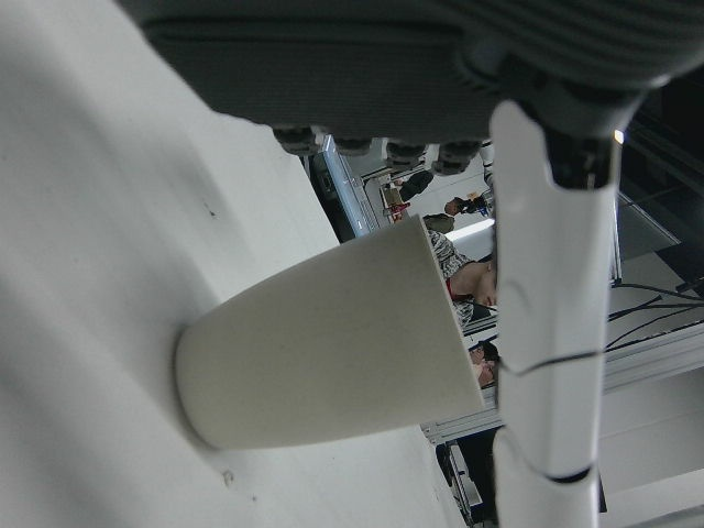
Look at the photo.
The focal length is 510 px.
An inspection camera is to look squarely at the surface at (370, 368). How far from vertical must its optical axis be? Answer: about 86 degrees
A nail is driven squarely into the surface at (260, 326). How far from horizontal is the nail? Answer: about 10 degrees
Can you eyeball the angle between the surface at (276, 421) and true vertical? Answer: about 12 degrees
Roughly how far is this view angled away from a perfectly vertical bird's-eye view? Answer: about 81 degrees
